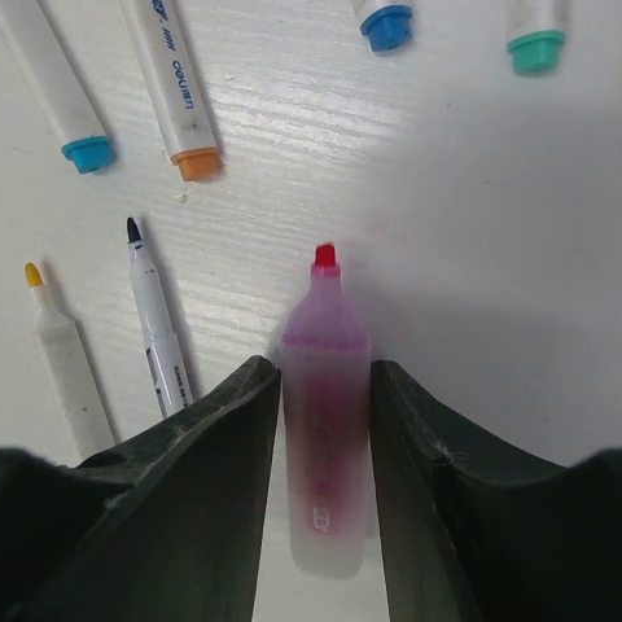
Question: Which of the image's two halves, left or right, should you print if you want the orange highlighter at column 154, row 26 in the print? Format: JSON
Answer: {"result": "left"}

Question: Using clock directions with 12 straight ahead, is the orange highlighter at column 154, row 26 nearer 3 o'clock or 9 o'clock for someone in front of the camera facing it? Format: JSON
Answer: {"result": "3 o'clock"}

